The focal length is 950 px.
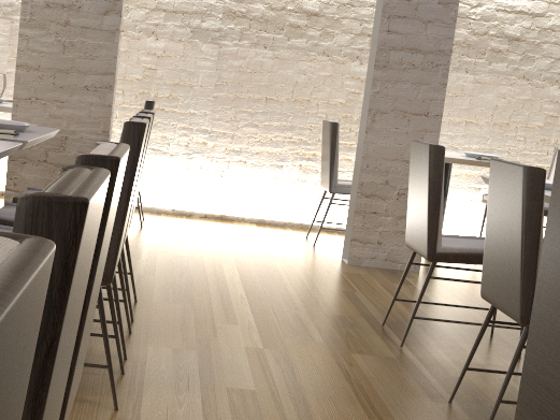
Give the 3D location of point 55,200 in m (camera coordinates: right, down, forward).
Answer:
(-0.22, -0.01, 0.92)

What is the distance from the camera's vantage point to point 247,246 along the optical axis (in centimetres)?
652

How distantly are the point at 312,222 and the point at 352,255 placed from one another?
3.33ft

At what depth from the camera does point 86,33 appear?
593 centimetres

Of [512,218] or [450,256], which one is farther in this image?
[450,256]

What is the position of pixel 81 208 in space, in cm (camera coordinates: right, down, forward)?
(-20, 0, 94)

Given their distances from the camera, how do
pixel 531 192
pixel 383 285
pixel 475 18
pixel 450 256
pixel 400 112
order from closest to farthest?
pixel 531 192 < pixel 450 256 < pixel 383 285 < pixel 400 112 < pixel 475 18

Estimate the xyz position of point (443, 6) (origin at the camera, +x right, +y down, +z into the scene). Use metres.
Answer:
(1.04, -1.29, 6.16)

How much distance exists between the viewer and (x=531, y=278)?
10.1 feet

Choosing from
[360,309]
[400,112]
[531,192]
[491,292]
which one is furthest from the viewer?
[400,112]

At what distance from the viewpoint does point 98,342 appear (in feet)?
12.1

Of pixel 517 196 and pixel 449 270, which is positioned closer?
pixel 517 196

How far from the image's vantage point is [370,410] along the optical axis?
3.30 metres

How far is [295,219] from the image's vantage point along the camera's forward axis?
25.4 feet

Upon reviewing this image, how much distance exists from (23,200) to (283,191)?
6796mm

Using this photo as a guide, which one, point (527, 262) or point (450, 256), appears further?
point (450, 256)

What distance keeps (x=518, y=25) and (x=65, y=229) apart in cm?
728

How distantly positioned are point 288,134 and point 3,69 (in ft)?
7.56

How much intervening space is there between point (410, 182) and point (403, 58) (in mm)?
1855

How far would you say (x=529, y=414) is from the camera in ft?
7.52

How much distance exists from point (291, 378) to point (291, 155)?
4256 millimetres

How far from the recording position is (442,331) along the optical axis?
15.4 ft

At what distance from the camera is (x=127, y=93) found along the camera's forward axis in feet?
24.5
